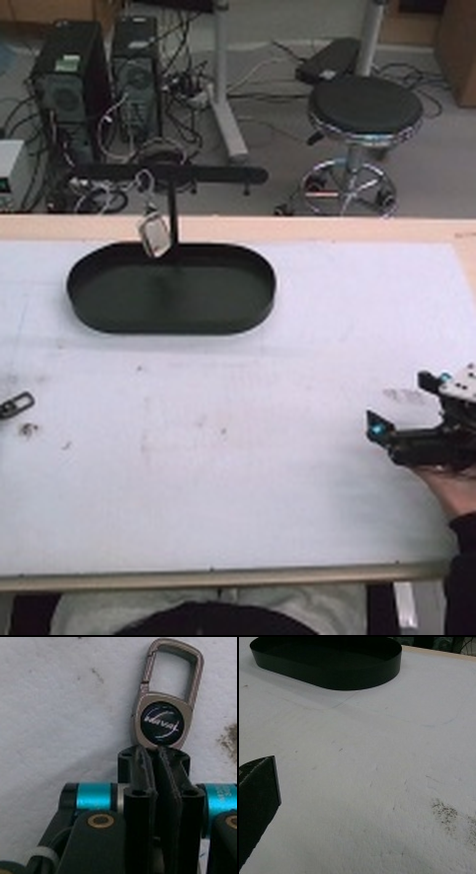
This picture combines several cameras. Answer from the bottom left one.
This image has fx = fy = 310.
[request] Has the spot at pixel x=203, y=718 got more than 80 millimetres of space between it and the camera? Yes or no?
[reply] yes
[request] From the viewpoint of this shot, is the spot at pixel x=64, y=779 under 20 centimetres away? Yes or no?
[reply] yes
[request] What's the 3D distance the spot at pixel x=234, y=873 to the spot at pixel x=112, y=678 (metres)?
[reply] 0.078 metres or so.
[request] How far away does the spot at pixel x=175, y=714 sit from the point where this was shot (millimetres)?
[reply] 92 millimetres.
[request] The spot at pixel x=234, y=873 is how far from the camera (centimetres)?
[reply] The spot at pixel x=234, y=873 sits about 6.1 centimetres away.
